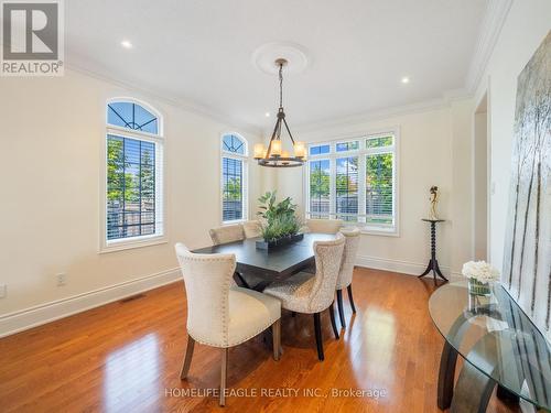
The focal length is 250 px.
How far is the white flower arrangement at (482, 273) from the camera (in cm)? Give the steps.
Endpoints: (462, 266), (499, 276)
Actual size ≈ 24.1 cm
Size in the image = sqrt((499 - 462)^2 + (276 - 266)^2) = 38 px
Distance = focal length * actual size / size in the image = 250 * 24.1 / 38 = 158.6 cm
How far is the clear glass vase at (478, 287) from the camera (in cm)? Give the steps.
Endpoints: (468, 287), (490, 290)
Actual size ≈ 14.6 cm
Size in the image = sqrt((490 - 468)^2 + (290 - 287)^2) = 22 px
Distance = focal length * actual size / size in the image = 250 * 14.6 / 22 = 165.9 cm
